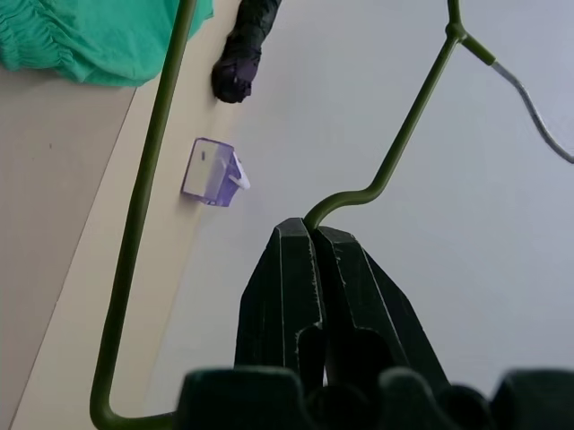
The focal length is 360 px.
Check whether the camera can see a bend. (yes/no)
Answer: yes
